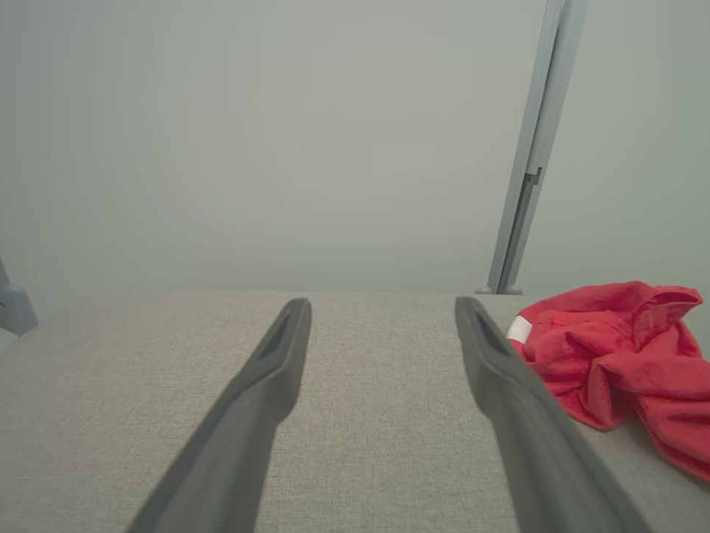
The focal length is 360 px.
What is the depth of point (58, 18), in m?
0.501
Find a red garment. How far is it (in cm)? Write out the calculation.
Position in the image: (604, 339)
Edge pixels: (624, 421), (687, 287)
Size in the image = √((687 − 624)² + (421 − 287)²) = 148 px
True size ≈ 11.5 cm
Distance = focal length × true size / size in the image = 360 × 11.5 / 148 = 28.0 cm
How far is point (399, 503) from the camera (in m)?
0.209
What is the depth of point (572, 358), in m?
0.286
